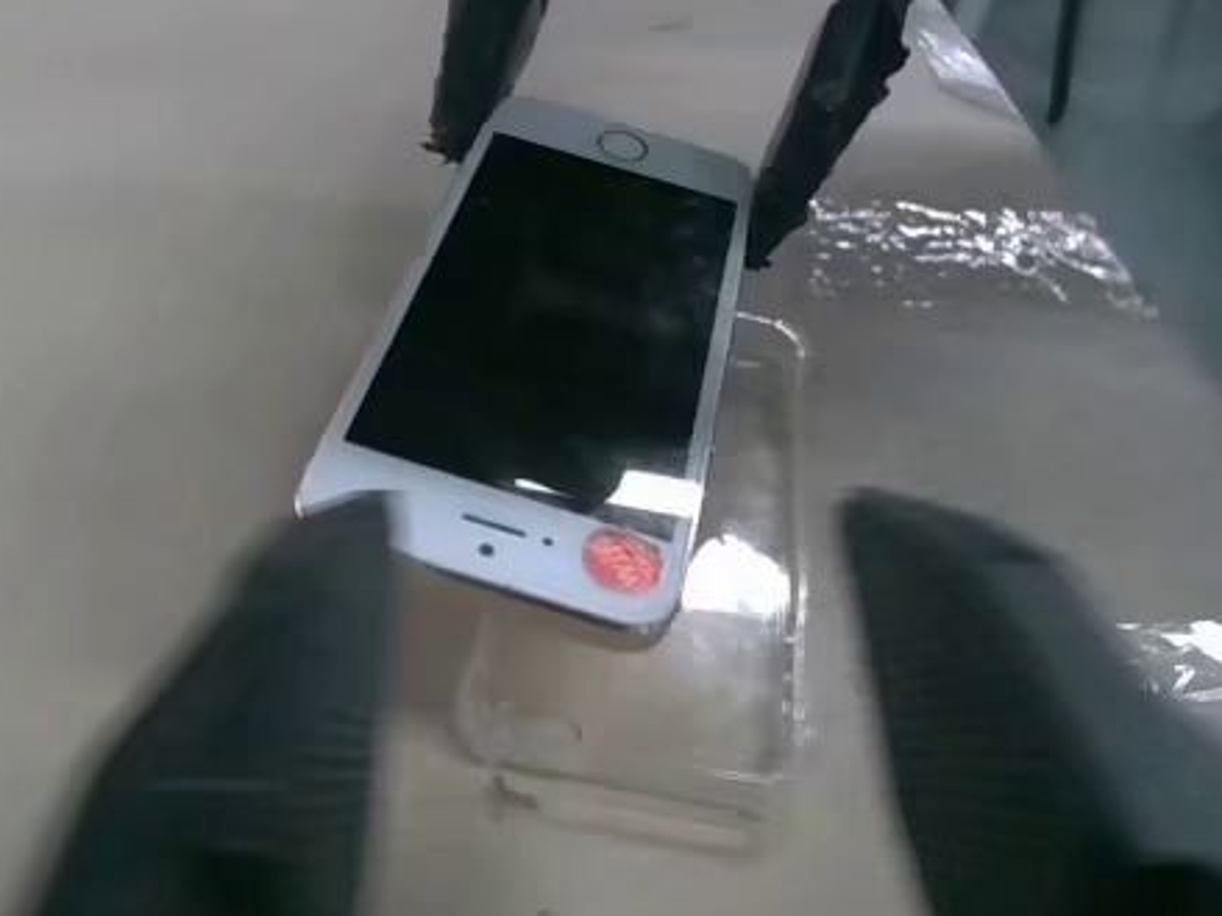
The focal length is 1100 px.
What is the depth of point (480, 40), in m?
0.220
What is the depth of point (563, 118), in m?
0.224
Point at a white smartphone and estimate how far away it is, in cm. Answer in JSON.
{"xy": [530, 402], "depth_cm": 18.1}
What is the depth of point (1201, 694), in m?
0.199
